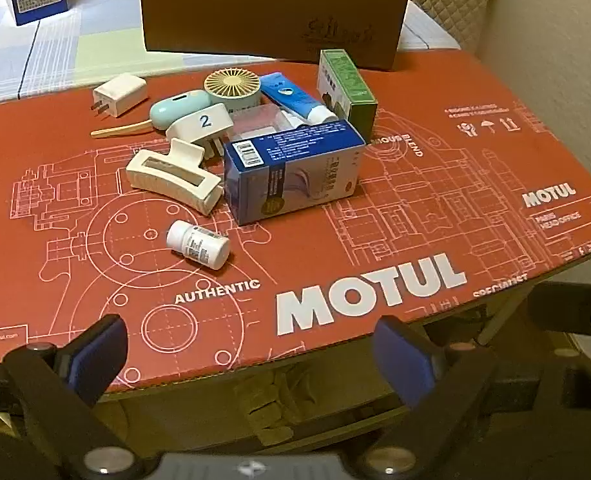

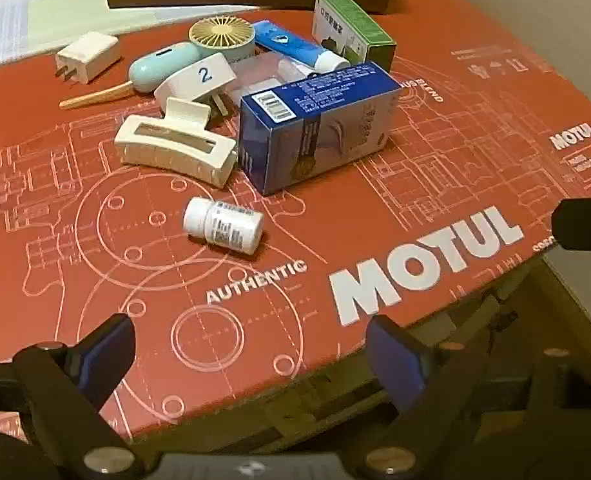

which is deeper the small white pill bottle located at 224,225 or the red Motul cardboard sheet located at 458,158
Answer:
red Motul cardboard sheet
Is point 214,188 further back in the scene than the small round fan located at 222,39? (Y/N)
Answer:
N
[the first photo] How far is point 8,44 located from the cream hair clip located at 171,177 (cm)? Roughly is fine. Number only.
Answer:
43
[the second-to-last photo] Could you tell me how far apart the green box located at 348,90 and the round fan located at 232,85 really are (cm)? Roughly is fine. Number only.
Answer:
13
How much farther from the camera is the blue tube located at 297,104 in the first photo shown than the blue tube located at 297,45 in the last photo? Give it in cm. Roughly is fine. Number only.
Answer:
7
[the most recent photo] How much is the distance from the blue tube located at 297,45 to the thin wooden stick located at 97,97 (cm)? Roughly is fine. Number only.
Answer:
20
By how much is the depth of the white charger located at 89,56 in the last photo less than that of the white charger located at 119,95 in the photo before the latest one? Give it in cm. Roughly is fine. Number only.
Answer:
10
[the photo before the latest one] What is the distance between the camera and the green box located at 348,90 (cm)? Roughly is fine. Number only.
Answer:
48
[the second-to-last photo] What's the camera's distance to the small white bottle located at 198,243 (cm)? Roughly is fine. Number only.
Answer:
37
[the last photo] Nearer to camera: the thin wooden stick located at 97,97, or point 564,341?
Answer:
thin wooden stick located at 97,97
